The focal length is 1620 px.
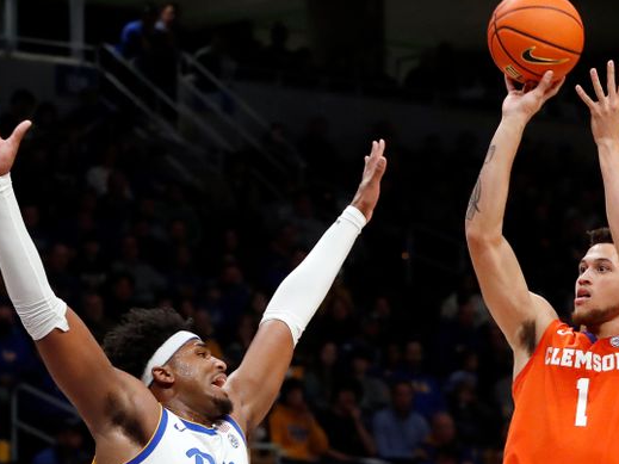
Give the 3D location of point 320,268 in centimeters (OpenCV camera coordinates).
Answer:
(4, 13, 560)

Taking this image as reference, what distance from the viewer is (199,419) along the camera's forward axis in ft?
16.6

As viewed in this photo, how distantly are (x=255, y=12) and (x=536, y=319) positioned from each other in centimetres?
1777

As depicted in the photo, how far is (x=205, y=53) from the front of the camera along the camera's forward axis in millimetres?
19480

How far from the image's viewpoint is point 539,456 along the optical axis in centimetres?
572

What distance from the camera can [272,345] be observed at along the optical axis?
5.45 metres

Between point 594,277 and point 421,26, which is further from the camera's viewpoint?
point 421,26

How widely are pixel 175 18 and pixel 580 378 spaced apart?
13.4 m

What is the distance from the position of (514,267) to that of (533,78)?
79 centimetres

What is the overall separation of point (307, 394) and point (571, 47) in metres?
8.14

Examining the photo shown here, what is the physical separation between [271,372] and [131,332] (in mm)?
518

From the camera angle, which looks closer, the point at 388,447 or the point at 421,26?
the point at 388,447

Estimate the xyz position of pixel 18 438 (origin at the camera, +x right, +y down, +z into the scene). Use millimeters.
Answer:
(-2302, 1632, 12831)

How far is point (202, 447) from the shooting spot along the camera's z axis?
4.91 meters

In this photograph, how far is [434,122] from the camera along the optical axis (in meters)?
20.7

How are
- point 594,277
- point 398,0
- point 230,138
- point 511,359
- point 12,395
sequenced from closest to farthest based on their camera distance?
point 594,277 → point 12,395 → point 511,359 → point 230,138 → point 398,0

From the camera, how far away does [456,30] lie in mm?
24166

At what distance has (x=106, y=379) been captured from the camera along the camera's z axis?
4.71 m

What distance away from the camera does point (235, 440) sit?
16.7 ft

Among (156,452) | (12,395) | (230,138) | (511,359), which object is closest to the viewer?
(156,452)

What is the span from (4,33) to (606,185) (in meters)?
12.8

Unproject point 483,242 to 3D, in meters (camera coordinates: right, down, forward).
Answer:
(0.64, 0.04, 5.95)
